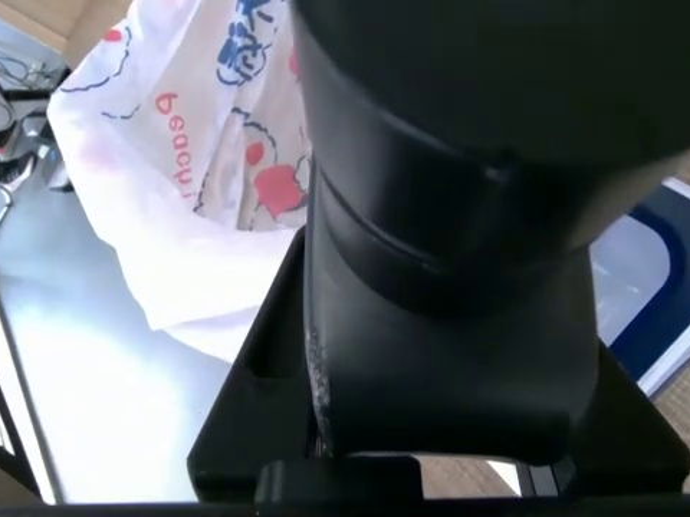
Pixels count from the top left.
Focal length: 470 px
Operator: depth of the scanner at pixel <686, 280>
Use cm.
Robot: approximately 12.3 cm
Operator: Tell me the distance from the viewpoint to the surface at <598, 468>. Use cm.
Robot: approximately 7.0 cm
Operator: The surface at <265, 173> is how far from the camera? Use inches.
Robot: approximately 13.0 in
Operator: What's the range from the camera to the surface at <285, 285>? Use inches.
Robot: approximately 3.9 in
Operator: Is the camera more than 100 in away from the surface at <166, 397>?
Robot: no
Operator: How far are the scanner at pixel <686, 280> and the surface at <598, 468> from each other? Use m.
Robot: approximately 0.079 m
